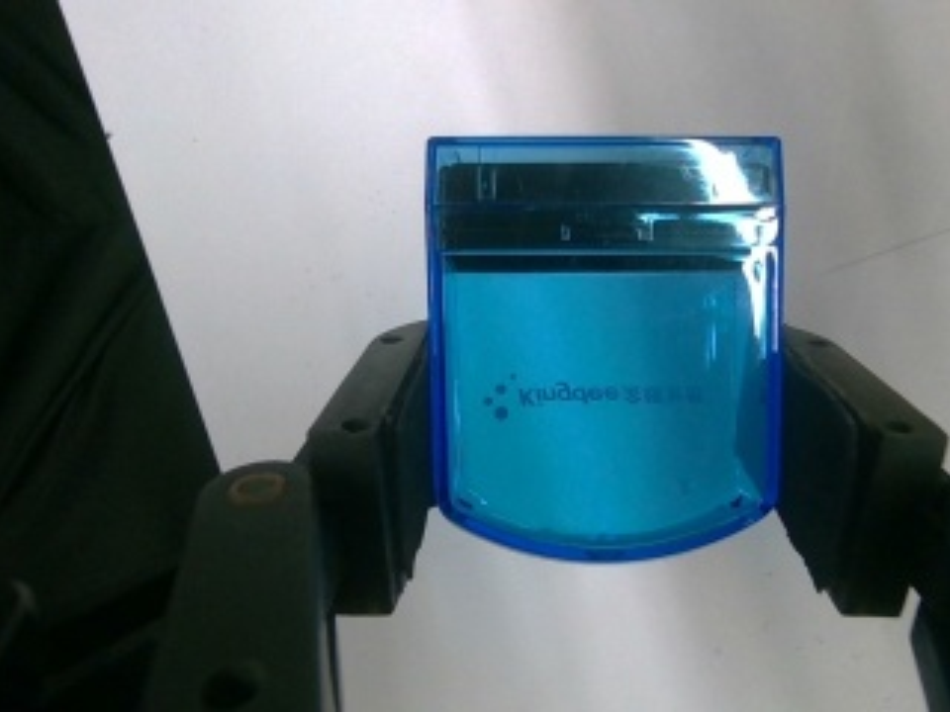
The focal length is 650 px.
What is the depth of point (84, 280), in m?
0.29
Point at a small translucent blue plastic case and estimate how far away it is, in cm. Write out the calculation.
Position in the image: (604, 238)
Opposite edges: (605, 140), (605, 559)
Apparent span = 559 − 140 = 419 px
Real span ≈ 5.7 cm
Distance = focal length × real span / apparent span = 650 × 5.7 / 419 = 8.8 cm
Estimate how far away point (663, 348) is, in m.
0.09
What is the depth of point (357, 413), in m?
0.08
